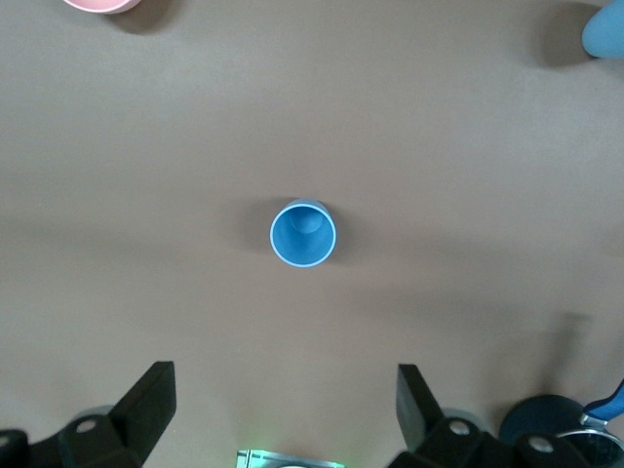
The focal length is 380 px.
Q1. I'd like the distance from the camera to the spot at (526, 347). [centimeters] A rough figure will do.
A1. 60 centimeters.

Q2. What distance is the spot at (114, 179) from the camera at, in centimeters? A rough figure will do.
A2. 55 centimeters.

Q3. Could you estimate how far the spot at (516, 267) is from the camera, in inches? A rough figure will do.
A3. 22 inches.

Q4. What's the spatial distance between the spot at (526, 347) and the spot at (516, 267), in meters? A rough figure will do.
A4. 0.14 meters.

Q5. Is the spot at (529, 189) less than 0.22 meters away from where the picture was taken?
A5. No.

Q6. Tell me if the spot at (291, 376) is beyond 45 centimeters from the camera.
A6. Yes.

